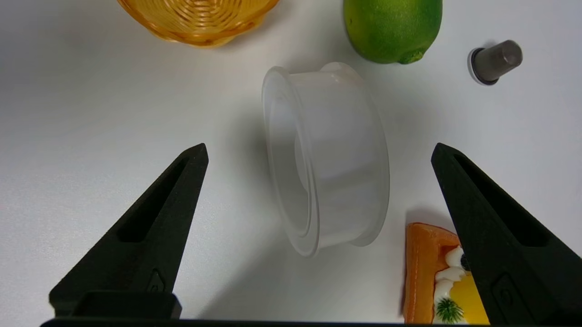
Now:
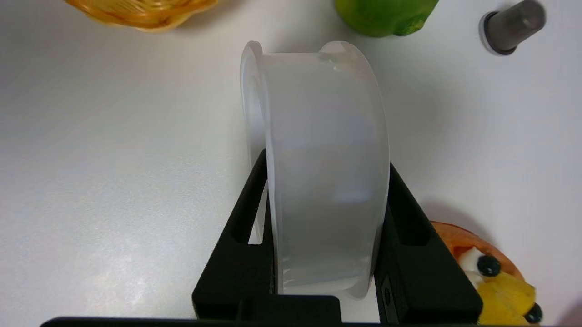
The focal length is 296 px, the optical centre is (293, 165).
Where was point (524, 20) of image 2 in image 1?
[505, 57]
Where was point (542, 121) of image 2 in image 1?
[519, 143]
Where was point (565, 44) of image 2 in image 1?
[539, 79]
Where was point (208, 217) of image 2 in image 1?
[231, 209]
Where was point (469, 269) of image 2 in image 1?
[454, 264]
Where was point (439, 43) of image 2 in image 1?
[433, 71]
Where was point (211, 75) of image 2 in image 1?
[241, 86]
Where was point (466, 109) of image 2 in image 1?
[455, 129]
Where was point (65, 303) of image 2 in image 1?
hidden
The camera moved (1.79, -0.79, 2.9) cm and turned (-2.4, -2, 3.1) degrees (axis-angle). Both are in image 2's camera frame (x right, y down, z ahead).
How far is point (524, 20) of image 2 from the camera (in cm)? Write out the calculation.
Match in image 1: (505, 57)
Lens distortion: small
Without the rotation = (505, 57) rotated by (2.4, 2, -3.1) degrees = (518, 27)
Shift in y = 27 − 20 = 7 px, too small to triangulate
Estimated depth ≈ 20.2 cm
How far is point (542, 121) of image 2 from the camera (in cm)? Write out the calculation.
Match in image 1: (519, 143)
Lens distortion: small
Without the rotation = (519, 143) rotated by (2.4, 2, -3.1) degrees = (535, 117)
Shift in x = 535 − 542 = -7 px, too small to triangulate
Estimated depth ≈ 24.3 cm
